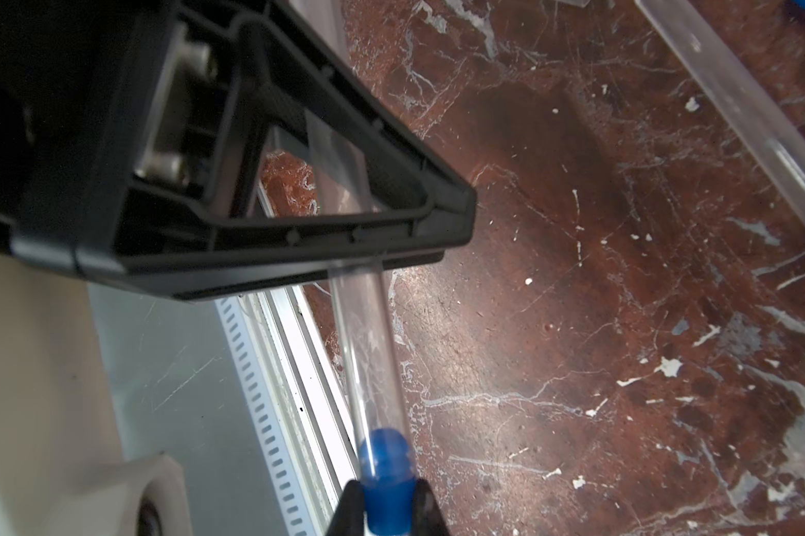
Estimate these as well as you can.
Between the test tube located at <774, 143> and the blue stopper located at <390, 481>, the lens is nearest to the blue stopper.
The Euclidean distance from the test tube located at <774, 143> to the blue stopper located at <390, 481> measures 22 cm.
